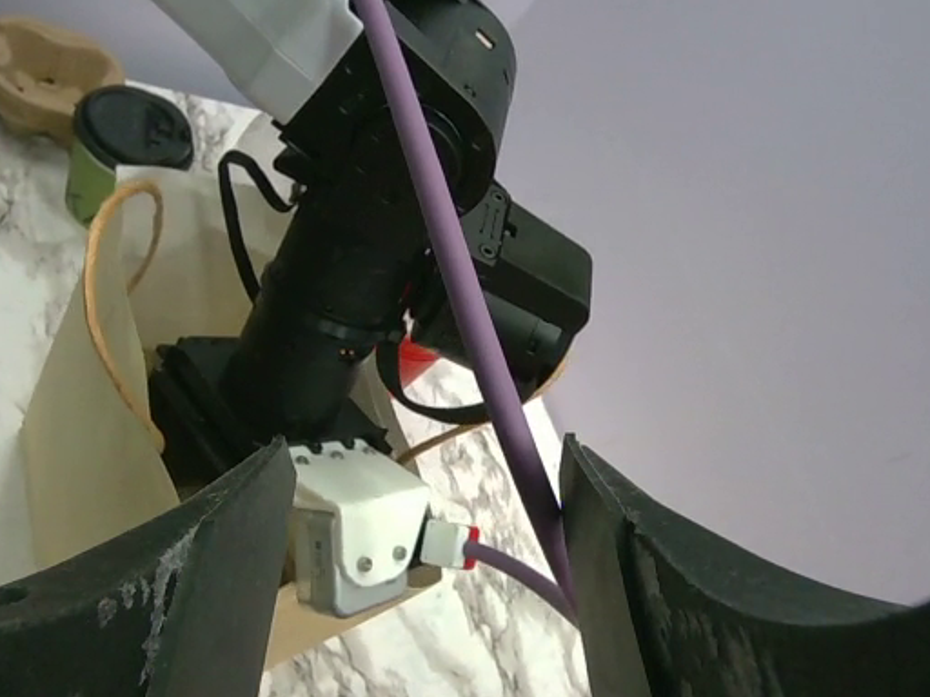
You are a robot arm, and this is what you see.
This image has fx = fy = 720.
Determine the left-right offset of the brown paper bag at pixel (98, 481) from the fingertips.
16.6cm left
Suppose you drive the end effector forward by 20cm. Would you still come up short of the brown paper bag at pixel (98, 481)? True or false?
False
